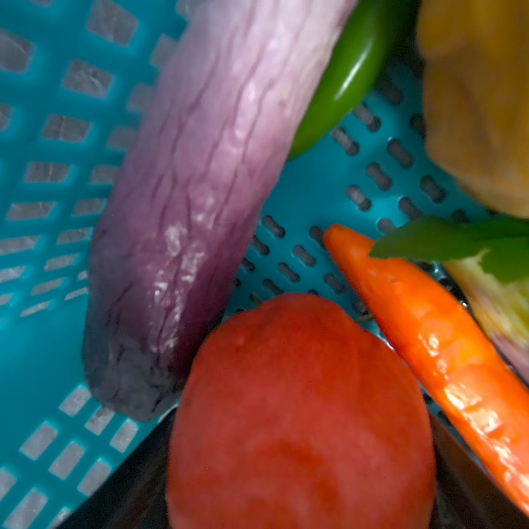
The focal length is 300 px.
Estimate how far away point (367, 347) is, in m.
0.076
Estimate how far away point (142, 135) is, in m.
0.061
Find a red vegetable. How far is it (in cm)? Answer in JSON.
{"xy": [302, 437], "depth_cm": 5.9}
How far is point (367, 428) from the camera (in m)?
0.062
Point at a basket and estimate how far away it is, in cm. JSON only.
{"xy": [11, 89], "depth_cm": 4.7}
